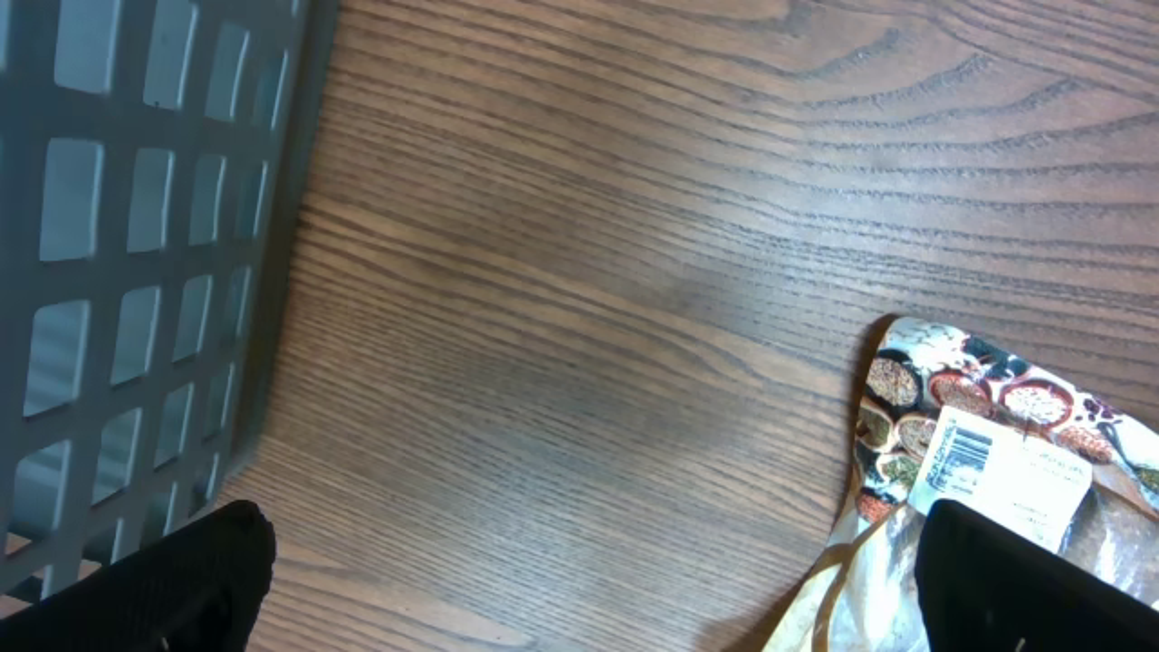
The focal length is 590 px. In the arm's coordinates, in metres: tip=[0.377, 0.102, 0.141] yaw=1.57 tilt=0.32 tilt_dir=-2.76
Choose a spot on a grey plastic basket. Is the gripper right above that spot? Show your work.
Grey plastic basket: pixel (147, 82)
Where the gripper would land: (625, 355)
Error right in the picture ≈ -0.115 m
Error up in the picture ≈ 0.084 m
Picture right, in the arm's axes = (cos(yaw), sin(yaw)) = (cos(1.57), sin(1.57)) = (0.001, 1.000)
Picture up, in the arm's axes = (-sin(yaw), cos(yaw)) = (-1.000, 0.001)
Move = error right * picture right + error up * picture up = -0.115 * (0.001, 1.000) + 0.084 * (-1.000, 0.001) = (-0.084, -0.115) m
New position = tip + move = (0.377, 0.102) + (-0.084, -0.115) = (0.293, -0.013) m
Distance to move = sqrt((-0.084)^2 + (-0.115)^2) = 0.142 m
Lined up (within 0.02 m)? 0.142 >= 0.02, so no
